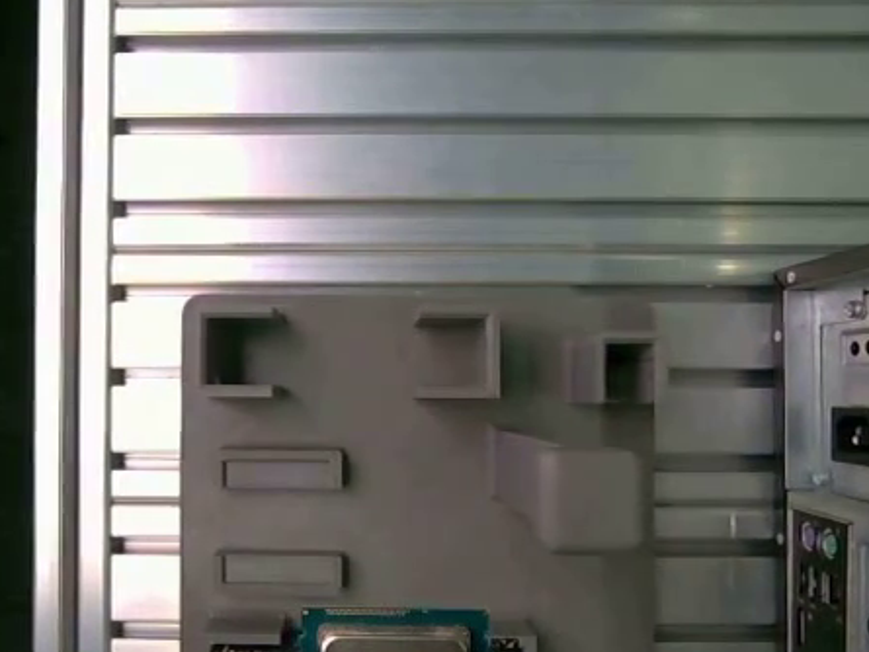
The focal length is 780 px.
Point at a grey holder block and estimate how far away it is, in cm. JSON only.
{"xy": [577, 496], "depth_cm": 21.6}
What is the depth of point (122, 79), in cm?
37.0
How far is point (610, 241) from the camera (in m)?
0.363
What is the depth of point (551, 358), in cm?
35.6
